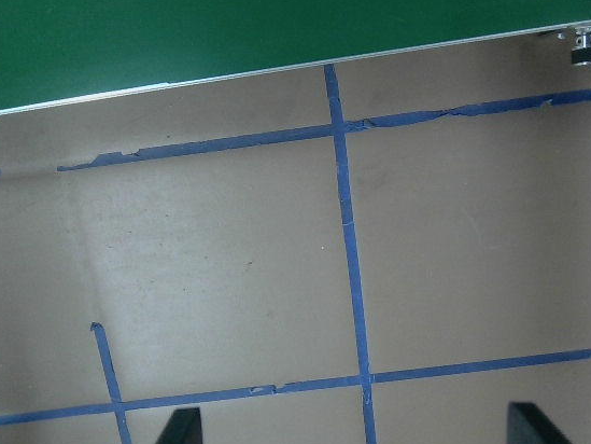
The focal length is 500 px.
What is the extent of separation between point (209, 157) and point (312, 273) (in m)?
0.14

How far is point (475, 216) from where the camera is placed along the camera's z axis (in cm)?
44.2

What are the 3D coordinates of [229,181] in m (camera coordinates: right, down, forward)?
(-0.058, -0.036, 0.448)

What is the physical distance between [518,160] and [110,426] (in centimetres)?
46.8

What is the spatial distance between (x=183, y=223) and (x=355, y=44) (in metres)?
0.22

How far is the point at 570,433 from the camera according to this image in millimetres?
482

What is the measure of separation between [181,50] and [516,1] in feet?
0.77

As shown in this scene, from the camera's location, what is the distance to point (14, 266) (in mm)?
474

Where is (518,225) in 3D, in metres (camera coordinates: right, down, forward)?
(0.202, 0.003, 0.442)

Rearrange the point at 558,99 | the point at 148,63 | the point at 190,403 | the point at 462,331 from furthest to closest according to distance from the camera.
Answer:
the point at 190,403, the point at 462,331, the point at 558,99, the point at 148,63

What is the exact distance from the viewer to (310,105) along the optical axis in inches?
16.93

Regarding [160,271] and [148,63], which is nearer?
[148,63]

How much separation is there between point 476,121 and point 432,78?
0.05 m

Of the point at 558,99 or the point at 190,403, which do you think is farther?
the point at 190,403

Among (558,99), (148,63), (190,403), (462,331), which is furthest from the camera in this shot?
(190,403)

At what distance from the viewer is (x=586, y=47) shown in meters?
0.36

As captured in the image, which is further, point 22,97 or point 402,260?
point 402,260

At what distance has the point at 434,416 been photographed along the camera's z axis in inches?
19.08

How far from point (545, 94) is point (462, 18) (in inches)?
5.07

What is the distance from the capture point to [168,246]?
0.46 metres

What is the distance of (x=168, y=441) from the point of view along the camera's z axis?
0.408ft

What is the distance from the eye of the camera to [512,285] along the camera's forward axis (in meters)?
0.45

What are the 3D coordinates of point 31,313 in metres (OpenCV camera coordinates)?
(-0.251, 0.087, 0.483)
